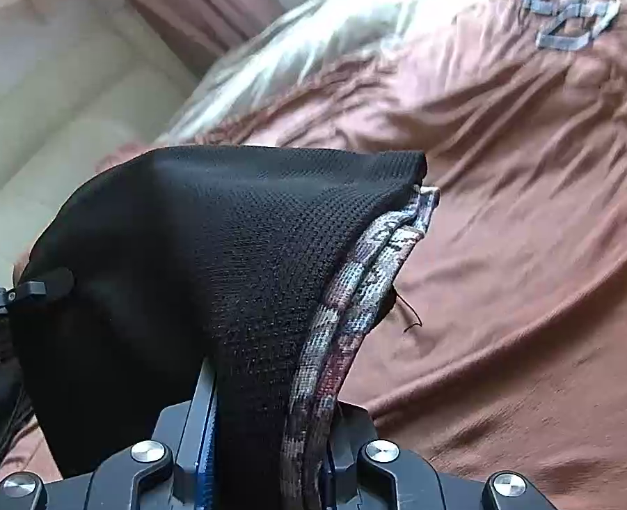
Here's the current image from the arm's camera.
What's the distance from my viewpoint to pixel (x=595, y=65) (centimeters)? 28
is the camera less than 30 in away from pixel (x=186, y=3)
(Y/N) N
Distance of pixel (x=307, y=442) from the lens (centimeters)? 8
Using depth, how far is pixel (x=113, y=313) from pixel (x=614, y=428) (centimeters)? 22
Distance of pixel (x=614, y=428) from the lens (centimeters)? 15
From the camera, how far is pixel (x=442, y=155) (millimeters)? 361
